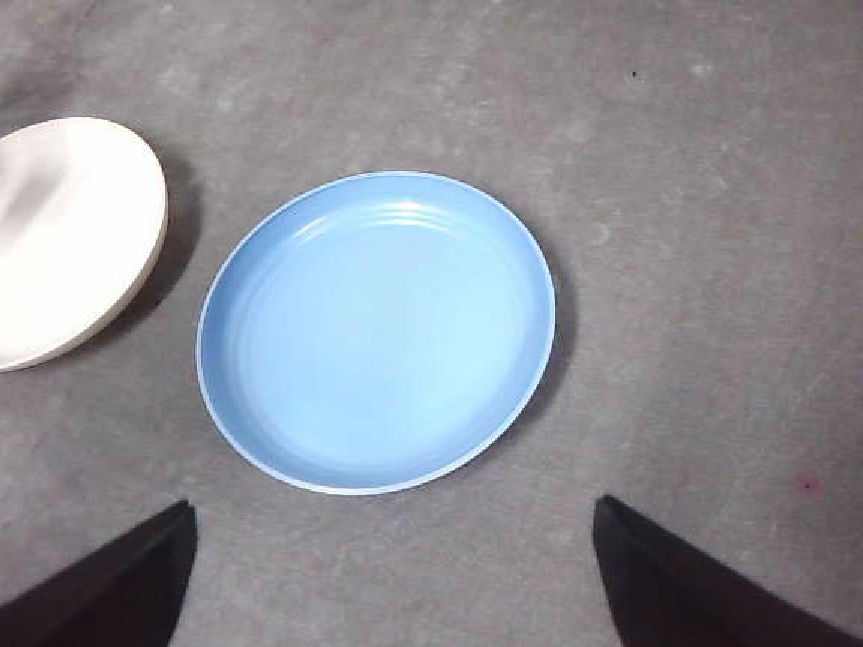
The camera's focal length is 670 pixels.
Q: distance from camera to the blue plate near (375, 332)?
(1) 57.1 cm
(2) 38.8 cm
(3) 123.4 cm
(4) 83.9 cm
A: (2) 38.8 cm
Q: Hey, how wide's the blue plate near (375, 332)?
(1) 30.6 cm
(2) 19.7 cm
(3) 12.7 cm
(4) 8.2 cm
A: (2) 19.7 cm
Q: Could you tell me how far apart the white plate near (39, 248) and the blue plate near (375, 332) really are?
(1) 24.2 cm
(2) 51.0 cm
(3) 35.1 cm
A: (1) 24.2 cm
